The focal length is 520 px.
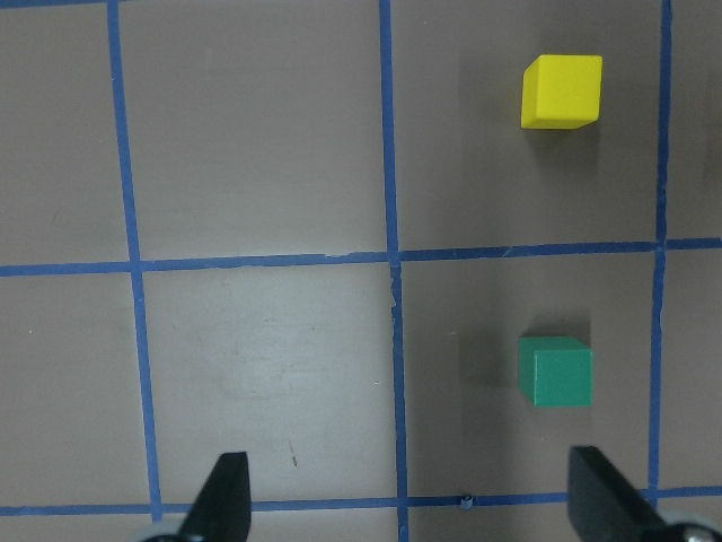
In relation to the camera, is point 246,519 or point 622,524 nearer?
point 622,524

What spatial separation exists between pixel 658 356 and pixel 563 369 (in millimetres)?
114

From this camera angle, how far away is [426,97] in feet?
1.521

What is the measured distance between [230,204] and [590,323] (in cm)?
35.0

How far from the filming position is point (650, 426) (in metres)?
0.495

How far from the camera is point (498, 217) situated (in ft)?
1.558

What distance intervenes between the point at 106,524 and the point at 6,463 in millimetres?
115

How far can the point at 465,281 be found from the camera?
482mm

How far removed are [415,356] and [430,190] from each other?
155 mm

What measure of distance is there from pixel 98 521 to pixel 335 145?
1.430 feet

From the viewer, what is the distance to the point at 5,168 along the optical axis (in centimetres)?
47.7

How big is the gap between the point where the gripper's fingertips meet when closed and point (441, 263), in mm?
332

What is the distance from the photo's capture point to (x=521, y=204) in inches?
18.64

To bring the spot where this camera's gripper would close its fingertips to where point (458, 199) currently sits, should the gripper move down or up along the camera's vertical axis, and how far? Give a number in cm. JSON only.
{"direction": "up", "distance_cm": 12.3}

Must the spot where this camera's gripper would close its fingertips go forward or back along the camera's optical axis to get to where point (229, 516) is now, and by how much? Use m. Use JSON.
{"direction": "back", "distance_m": 0.035}

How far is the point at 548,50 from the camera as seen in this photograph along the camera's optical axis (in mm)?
457

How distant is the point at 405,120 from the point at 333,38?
0.095 meters

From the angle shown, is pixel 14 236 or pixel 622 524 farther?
pixel 14 236

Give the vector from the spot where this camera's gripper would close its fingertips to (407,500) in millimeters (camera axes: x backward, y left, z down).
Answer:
(-348, -29, 166)

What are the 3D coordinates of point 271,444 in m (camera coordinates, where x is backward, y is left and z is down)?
(-0.504, 0.091, 0.168)

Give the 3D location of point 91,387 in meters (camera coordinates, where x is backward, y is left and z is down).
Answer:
(-0.500, 0.263, 0.113)

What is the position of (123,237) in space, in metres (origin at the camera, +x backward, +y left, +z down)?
(-0.483, 0.225, -0.030)

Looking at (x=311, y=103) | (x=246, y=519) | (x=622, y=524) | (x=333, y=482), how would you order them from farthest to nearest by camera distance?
(x=333, y=482)
(x=311, y=103)
(x=246, y=519)
(x=622, y=524)

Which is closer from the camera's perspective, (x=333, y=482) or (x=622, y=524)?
(x=622, y=524)

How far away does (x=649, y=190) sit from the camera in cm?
47.0

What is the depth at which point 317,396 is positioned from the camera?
498 mm

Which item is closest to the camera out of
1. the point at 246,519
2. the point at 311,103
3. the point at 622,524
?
the point at 622,524
